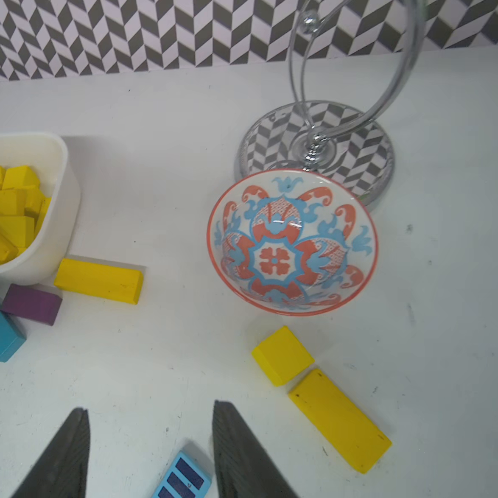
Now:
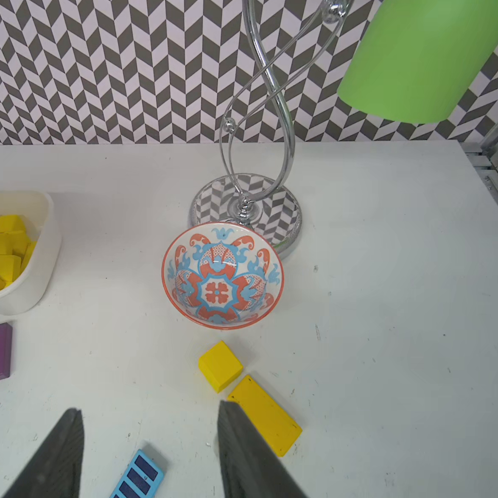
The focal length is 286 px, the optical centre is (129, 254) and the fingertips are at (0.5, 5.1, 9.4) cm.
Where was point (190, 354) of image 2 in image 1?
[242, 339]
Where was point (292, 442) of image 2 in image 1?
[377, 456]
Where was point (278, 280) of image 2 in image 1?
[370, 249]
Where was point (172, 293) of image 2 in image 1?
[220, 264]
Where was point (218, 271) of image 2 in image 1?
[276, 234]
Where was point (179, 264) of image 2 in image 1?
[227, 226]
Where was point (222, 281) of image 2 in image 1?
[281, 246]
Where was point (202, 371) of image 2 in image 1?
[258, 361]
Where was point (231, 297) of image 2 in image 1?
[294, 268]
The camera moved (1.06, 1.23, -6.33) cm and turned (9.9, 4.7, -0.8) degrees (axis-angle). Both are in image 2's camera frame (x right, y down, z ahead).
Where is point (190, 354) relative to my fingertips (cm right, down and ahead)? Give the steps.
In image 1: (242, 339)
Lens distortion: small
Without the rotation = (242, 339) rotated by (-9.9, -4.7, 0.8) degrees = (221, 394)
Shift in y = 394 - 354 = 40 px
Pixels from centre = 394 - 254 = 140 px
Depth = (focal length * move down - pixels from centre * move ahead) / shift = (286 * 1.23 - 140 * (-6.33)) / 40 = (351.78 - (-886.2)) / 40 = 1237.98 / 40 = 30.9 cm
Right of the camera ≈ 6.6 cm
Down from the camera ≈ 10.1 cm
From the fingertips = (right, down, depth) - fingertips = (6.6, 10.1, 30.9) - (0.5, 5.1, 9.4) = (6.1, 5.0, 21.5) cm
Between the fingers? no
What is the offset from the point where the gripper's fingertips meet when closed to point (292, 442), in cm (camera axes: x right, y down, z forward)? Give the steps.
In image 1: (377, 456)
Lens distortion: small
Without the rotation = (377, 456) rotated by (-9.9, -4.7, 0.8) degrees = (368, 526)
Shift in y = 526 - 442 = 84 px
Pixels from centre = 526 - 254 = 272 px
Depth = (focal length * move down - pixels from centre * move ahead) / shift = (286 * 1.23 - 272 * (-6.33)) / 84 = (351.78 - (-1721.76)) / 84 = 2073.54 / 84 = 24.7 cm
Right of the camera ≈ 14.1 cm
Down from the camera ≈ 15.2 cm
From the fingertips = (right, down, depth) - fingertips = (14.1, 15.2, 24.7) - (0.5, 5.1, 9.4) = (13.6, 10.1, 15.3) cm
Between the fingers? no
